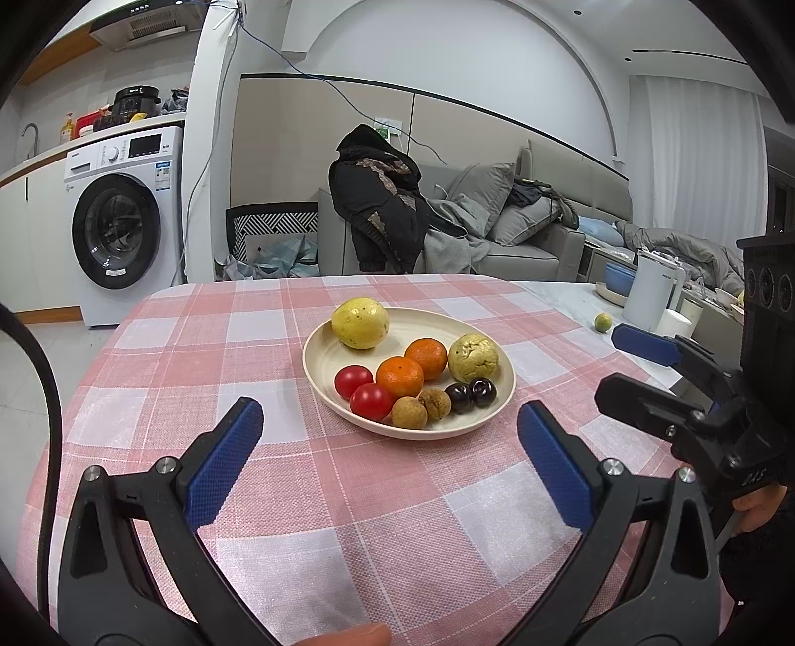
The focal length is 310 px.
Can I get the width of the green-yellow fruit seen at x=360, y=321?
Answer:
5.2 centimetres
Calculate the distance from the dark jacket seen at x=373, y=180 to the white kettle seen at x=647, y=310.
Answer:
97.2 centimetres
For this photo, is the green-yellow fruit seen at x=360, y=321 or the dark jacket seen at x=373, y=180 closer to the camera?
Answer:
The green-yellow fruit
